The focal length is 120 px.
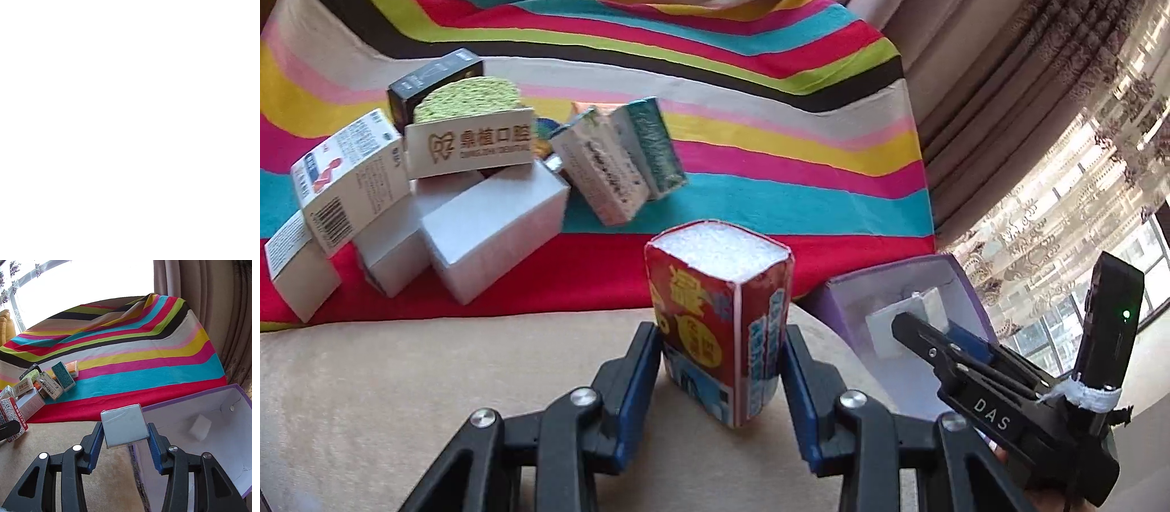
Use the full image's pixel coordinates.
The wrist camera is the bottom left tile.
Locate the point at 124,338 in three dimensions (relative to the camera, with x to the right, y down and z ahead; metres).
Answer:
(-0.004, -0.187, 0.440)

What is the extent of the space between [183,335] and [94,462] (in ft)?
1.387

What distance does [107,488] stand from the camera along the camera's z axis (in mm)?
87

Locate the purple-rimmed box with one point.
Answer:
(250,407)

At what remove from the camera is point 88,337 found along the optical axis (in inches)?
19.95

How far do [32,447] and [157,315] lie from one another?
59.4 cm

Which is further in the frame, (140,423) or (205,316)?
(205,316)

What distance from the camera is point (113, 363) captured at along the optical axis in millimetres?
317

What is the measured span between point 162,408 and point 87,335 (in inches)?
19.35

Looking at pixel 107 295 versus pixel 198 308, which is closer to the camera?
pixel 198 308

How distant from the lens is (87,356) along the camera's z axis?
1.214ft

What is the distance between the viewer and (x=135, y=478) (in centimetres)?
12.4

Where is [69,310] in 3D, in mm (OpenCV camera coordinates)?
(-316, -430, 521)

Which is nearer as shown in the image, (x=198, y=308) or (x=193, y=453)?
(x=193, y=453)

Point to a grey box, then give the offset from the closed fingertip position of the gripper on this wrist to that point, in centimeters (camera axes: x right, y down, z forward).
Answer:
(125,427), offset (0.0, -0.8, -2.4)

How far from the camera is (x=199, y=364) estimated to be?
28.7 cm

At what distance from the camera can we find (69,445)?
4.85 inches

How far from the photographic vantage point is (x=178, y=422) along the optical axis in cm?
28.1

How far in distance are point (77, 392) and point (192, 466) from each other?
10.06 inches
